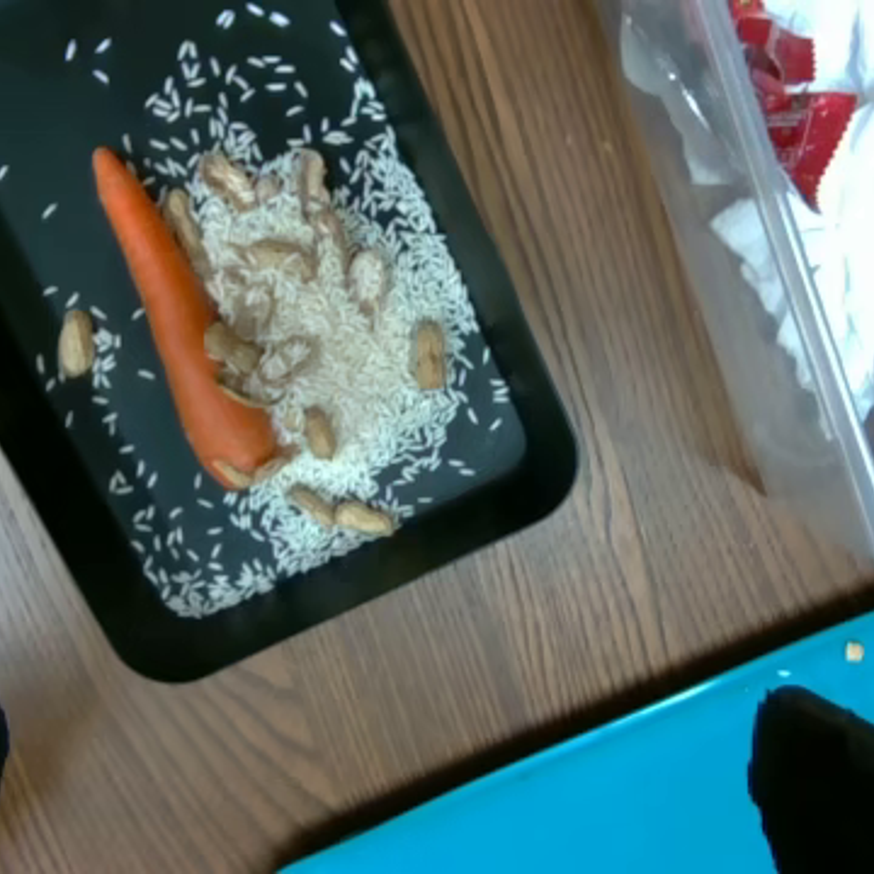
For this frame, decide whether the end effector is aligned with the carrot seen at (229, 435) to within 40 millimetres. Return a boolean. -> False
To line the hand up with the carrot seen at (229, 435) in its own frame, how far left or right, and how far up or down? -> Left: 0.059 metres, then down: 0.060 metres.
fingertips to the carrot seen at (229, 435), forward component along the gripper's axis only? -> Approx. 0.202 metres.
